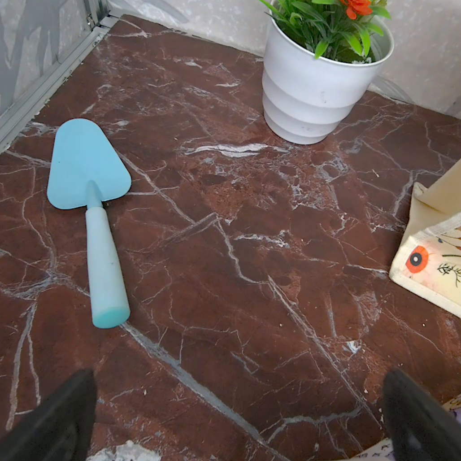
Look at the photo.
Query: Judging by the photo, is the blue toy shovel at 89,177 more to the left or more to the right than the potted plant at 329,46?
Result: Left.
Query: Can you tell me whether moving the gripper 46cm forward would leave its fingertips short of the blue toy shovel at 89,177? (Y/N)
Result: N.
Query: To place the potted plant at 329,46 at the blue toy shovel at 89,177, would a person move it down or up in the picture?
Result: Down.
